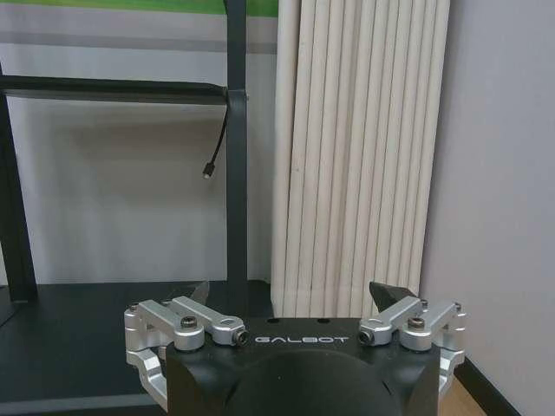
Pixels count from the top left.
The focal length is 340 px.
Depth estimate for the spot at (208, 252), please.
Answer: I'd estimate 96.2cm.
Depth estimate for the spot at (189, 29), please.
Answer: I'd estimate 81.1cm.
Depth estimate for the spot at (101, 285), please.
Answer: I'd estimate 90.8cm.
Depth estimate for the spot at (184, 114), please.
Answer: I'd estimate 86.0cm.
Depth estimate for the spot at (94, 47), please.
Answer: I'd estimate 80.6cm.
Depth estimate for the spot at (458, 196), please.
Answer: I'd estimate 74.3cm.
